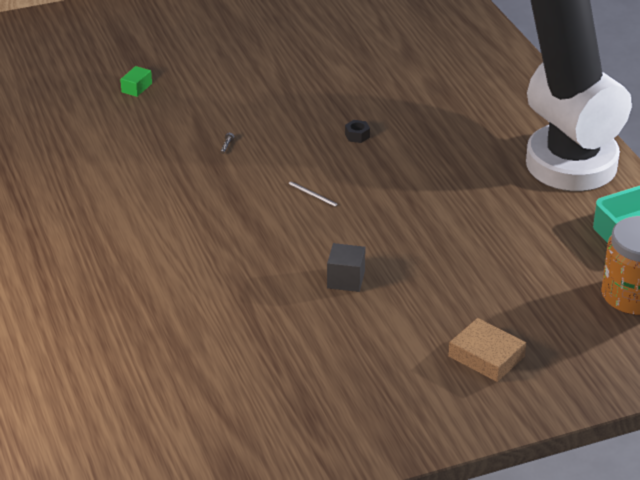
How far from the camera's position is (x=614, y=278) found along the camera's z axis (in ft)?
6.545

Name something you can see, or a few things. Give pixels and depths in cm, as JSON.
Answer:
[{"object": "block", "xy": [346, 267], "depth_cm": 203.0}]

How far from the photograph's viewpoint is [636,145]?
3972 millimetres

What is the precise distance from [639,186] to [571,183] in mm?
97

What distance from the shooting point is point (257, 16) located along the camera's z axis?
259.9cm

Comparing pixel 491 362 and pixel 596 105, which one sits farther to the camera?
pixel 596 105

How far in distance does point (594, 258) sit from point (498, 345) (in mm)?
245

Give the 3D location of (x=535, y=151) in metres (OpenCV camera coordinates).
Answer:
(0.298, -0.123, 2.236)

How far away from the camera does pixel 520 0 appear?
4.539 m

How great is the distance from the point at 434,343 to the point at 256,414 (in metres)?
0.247

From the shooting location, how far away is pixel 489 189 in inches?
87.61

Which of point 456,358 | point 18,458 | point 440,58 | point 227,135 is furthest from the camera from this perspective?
point 440,58

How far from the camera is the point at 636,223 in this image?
200.1 centimetres

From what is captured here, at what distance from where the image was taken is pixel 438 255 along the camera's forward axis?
83.07 inches

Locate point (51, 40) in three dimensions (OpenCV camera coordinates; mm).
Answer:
(-422, -314, 2540)

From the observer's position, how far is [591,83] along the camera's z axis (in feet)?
7.015

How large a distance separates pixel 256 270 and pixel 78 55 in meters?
0.606

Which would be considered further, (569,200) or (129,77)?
(129,77)
